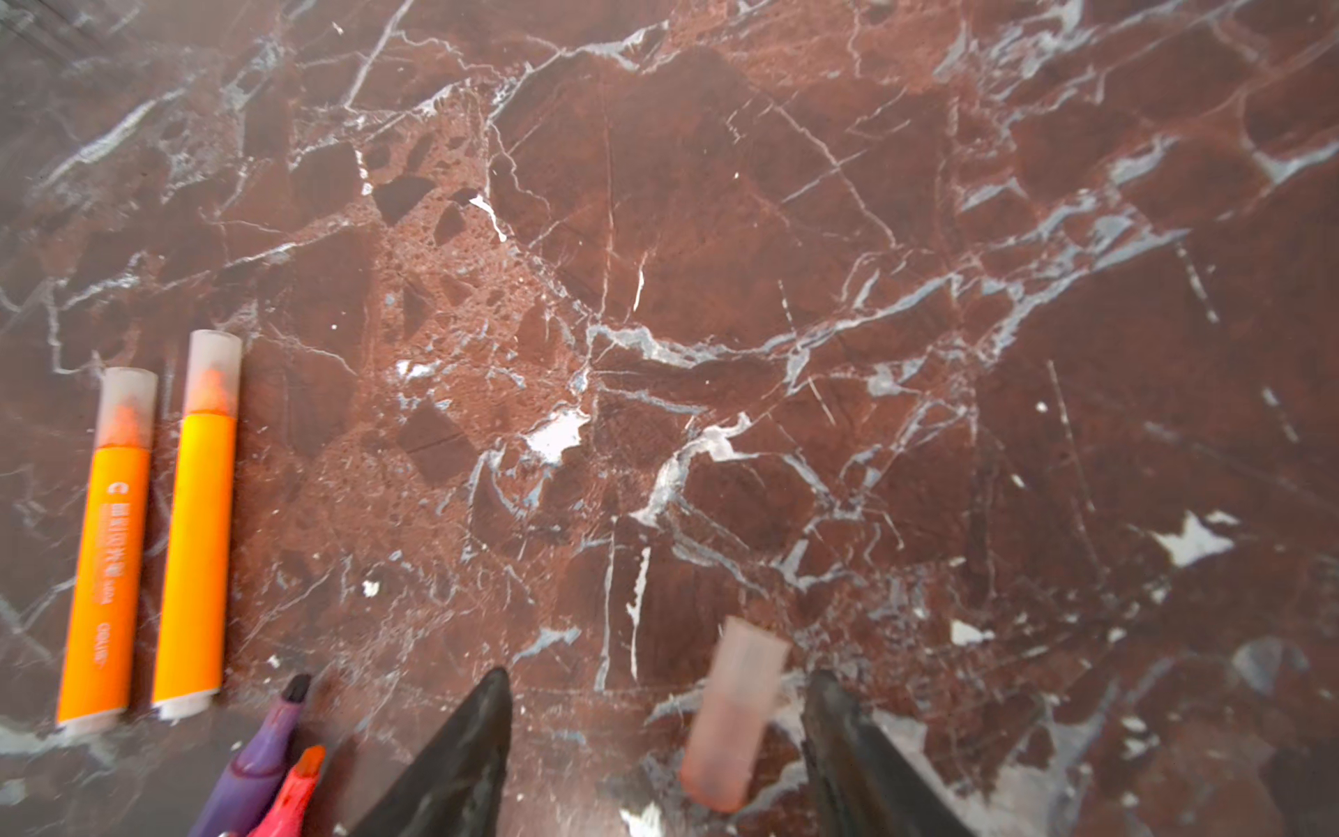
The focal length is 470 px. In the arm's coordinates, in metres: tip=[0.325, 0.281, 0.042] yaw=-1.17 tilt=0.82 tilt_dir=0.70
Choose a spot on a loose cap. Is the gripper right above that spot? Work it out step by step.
Loose cap: at (731, 717)
Spot straight below the gripper: (683, 666)
Error right in the picture ~ 0.012 m
Error up in the picture ~ -0.010 m
Picture right, in the arm's axes = (cos(yaw), sin(yaw)) = (cos(-1.17), sin(-1.17)) = (0.390, -0.921)
Picture up, in the arm's axes = (-sin(yaw), cos(yaw)) = (0.921, 0.390)
Move = error right * picture right + error up * picture up = 0.012 * (0.390, -0.921) + (-0.010) * (0.921, 0.390) = (-0.005, -0.015) m
New position = tip + move = (0.325, 0.281) + (-0.005, -0.015) = (0.320, 0.266) m
Distance to move = sqrt((-0.005)**2 + (-0.015)**2) = 0.016 m
Lined up (within 0.02 m)? 0.016 < 0.02, so yes
